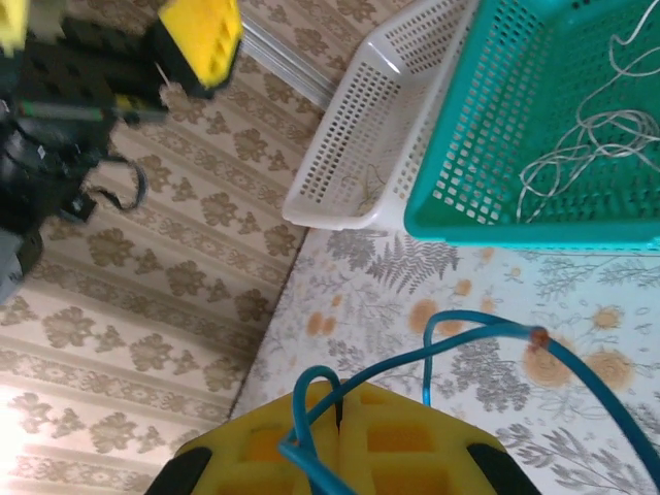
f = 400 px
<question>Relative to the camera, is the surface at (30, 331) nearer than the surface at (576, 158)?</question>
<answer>No</answer>
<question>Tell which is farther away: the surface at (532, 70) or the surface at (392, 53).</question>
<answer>The surface at (392, 53)</answer>
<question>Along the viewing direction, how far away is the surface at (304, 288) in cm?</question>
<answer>69 cm</answer>
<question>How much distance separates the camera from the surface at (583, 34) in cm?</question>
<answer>43 cm</answer>
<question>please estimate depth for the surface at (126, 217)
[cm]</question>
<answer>68 cm</answer>
